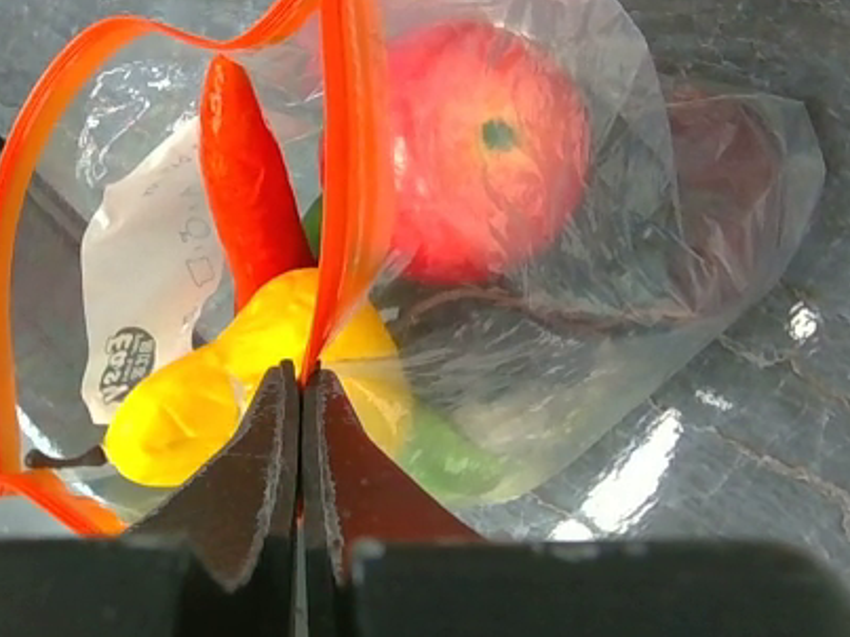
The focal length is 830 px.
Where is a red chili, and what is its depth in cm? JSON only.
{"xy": [252, 178], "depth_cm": 23.6}
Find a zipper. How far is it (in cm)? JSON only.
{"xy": [351, 125], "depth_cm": 14.4}
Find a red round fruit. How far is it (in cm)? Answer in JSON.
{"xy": [484, 146], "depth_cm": 22.6}
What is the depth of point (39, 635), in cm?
3.2
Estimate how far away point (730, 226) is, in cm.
32.5
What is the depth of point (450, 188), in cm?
22.5
